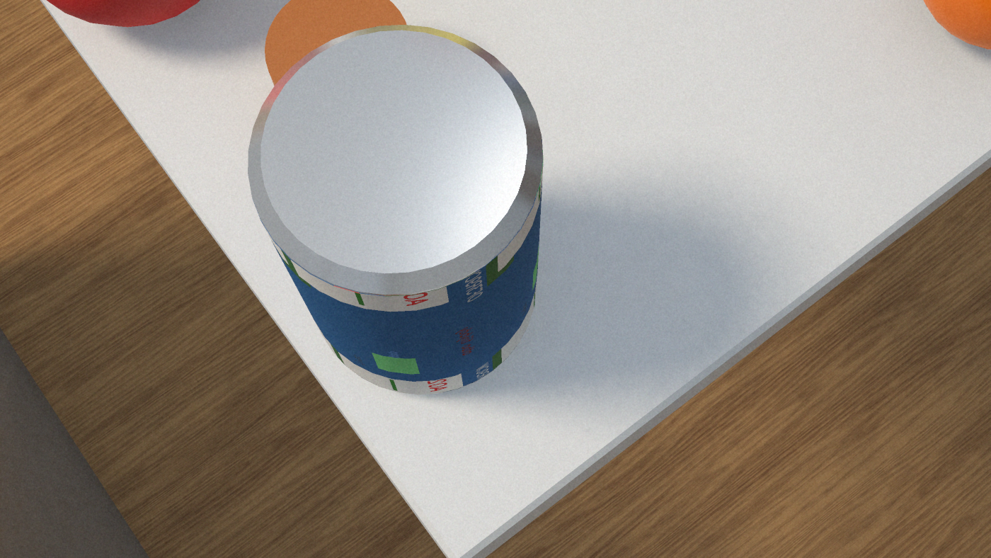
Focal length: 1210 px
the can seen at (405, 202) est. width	0.07 m
